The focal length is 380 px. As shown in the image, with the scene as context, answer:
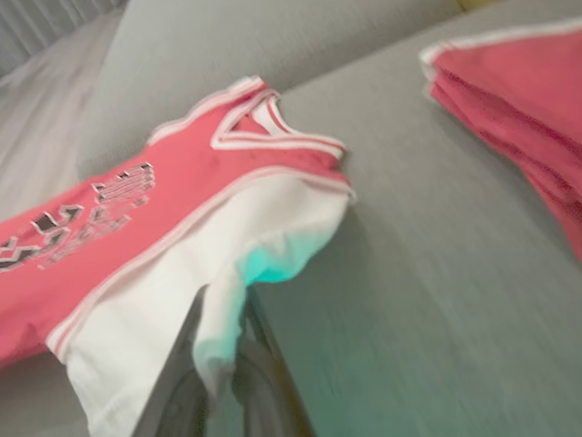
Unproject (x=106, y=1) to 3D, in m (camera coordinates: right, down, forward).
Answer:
(-1.568, -1.854, 3.159)

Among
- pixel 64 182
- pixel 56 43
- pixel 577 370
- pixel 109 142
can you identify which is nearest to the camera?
pixel 577 370

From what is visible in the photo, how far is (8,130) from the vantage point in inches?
79.29

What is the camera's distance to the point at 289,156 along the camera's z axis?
0.24 m

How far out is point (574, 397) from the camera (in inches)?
5.34

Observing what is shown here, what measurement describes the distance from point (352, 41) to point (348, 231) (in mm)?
344

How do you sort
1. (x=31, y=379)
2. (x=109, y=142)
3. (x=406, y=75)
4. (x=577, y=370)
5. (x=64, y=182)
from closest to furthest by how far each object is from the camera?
(x=577, y=370) < (x=31, y=379) < (x=406, y=75) < (x=109, y=142) < (x=64, y=182)

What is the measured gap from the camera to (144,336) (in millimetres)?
133

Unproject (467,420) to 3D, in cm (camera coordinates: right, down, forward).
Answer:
(6.3, 7.2, 13.7)

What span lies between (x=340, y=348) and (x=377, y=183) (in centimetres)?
10.1

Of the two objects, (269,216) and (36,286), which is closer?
(269,216)

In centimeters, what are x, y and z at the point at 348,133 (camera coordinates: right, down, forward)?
(3.6, -5.6, 26.9)

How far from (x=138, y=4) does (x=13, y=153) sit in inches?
50.40

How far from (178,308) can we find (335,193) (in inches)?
3.58

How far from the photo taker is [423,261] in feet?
0.60

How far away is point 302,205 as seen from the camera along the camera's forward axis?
0.554 ft

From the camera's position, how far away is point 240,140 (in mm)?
271

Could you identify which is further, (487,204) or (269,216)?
(487,204)

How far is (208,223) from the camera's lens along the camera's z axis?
0.538 feet

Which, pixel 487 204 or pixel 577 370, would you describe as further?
pixel 487 204

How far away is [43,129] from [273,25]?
175.5cm

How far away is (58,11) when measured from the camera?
10.240ft

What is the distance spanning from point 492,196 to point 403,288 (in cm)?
6.5
